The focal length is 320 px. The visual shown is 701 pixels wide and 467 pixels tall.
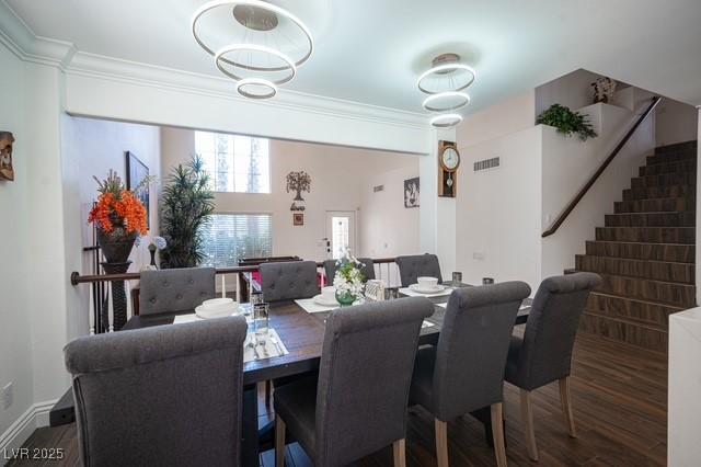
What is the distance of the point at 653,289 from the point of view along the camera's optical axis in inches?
144

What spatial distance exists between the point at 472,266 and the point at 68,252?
496cm

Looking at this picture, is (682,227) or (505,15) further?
(682,227)

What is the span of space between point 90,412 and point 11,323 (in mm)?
1651

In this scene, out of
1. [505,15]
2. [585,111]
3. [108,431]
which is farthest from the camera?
[585,111]

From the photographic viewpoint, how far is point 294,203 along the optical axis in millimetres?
7559

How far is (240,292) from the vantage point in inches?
148

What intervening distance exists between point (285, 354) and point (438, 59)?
7.40 feet

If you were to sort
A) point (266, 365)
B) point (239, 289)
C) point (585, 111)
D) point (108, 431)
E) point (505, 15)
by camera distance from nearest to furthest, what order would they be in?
point (108, 431) → point (266, 365) → point (505, 15) → point (239, 289) → point (585, 111)

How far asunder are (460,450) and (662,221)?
4.41m

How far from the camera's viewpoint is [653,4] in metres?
1.84

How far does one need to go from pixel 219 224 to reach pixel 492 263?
5533mm

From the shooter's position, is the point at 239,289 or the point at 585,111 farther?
the point at 585,111

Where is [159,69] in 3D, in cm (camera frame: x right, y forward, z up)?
(-150, 252, 129)

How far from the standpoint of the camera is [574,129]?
441 cm

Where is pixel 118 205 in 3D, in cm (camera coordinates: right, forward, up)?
(-166, 229, 20)

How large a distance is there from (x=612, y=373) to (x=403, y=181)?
4631 mm

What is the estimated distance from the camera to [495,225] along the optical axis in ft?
15.9

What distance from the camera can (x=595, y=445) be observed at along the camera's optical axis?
1914mm

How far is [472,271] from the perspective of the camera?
5.19 meters

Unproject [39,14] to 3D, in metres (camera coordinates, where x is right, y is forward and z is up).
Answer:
(-1.82, 1.88, 1.28)

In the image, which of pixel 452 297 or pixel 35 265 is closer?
pixel 452 297

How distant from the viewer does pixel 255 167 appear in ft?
24.1
